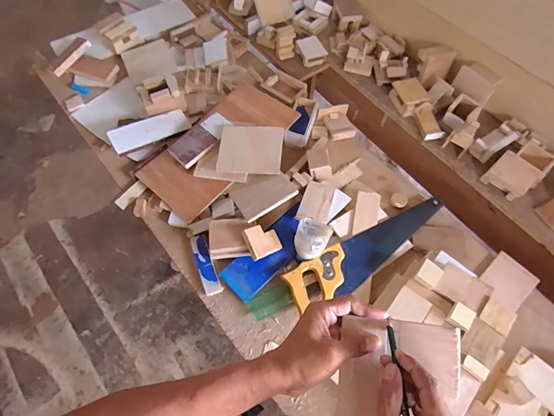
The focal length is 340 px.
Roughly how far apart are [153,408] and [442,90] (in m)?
0.88

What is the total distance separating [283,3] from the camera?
996 millimetres

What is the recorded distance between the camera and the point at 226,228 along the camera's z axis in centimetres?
68.9

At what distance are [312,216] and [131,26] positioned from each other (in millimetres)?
739

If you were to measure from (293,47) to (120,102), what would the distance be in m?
0.50

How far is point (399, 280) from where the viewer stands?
679mm

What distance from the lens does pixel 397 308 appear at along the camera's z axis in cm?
62.3

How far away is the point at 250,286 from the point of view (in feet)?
2.22

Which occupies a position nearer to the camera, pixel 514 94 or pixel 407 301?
pixel 407 301

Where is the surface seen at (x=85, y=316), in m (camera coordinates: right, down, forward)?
(-0.773, 0.439, 1.392)

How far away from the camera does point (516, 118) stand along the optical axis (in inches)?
32.25

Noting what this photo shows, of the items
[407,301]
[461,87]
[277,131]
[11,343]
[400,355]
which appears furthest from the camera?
[11,343]

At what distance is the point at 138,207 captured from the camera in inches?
29.79

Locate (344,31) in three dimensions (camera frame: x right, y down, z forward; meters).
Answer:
(0.200, -0.524, 1.021)

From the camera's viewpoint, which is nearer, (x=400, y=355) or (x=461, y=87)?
(x=400, y=355)

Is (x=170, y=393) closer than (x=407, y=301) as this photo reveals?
Yes

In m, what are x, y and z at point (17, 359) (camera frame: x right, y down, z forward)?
(-0.962, 0.561, 1.274)

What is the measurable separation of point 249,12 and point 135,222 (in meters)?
1.05

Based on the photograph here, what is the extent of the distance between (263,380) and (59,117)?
195.9 centimetres

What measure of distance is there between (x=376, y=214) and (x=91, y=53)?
2.826 ft

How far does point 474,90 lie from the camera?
33.08 inches

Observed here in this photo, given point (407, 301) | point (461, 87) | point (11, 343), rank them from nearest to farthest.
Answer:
point (407, 301)
point (461, 87)
point (11, 343)

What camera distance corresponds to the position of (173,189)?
77.4 centimetres
